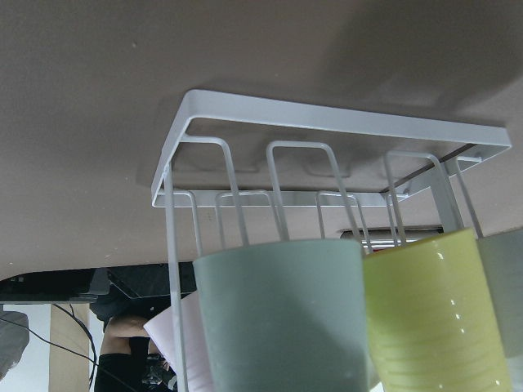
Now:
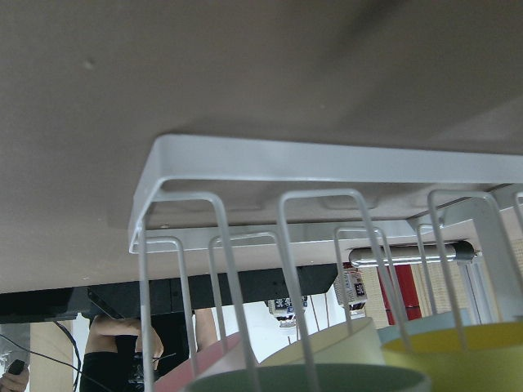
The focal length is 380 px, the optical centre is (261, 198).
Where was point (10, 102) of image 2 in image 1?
[86, 69]
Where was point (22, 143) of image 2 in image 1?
[86, 101]
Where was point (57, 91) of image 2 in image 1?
[114, 62]
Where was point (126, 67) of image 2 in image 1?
[155, 46]
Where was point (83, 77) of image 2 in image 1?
[130, 53]
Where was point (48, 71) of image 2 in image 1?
[111, 49]
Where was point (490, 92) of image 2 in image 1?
[392, 65]
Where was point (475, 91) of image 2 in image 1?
[380, 64]
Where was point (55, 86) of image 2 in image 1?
[114, 59]
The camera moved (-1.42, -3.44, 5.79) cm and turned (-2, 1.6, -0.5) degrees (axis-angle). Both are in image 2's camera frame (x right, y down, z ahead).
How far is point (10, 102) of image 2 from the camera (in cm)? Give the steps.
Match in image 1: (86, 69)
Lens distortion: small
With the camera's turn undone = (86, 69) rotated by (2, -1.6, 0.5) degrees = (72, 51)
Parallax in x = 72 - 10 = 62 px
Pixels from centre = 72 - 261 = -189 px
Depth = (focal length · move right - pixels from centre · move ahead) / parallax = (380 · (-1.42) - (-189) · 5.79) / 62 = (-539.6 - (-1094.31)) / 62 = 554.71 / 62 = 8.9 cm
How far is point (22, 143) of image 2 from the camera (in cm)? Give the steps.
Match in image 1: (86, 101)
Lens distortion: small
With the camera's turn undone = (86, 101) rotated by (2, -1.6, 0.5) degrees = (72, 84)
Parallax in y = 84 - 143 = -59 px
Pixels from centre = 84 - 198 = -114 px
Depth = (focal length · move down - pixels from centre · move ahead) / parallax = (380 · (-3.44) - (-114) · 5.79) / (-59) = (-1307.2 - (-660.06)) / (-59) = -647.14 / (-59) = 11.0 cm
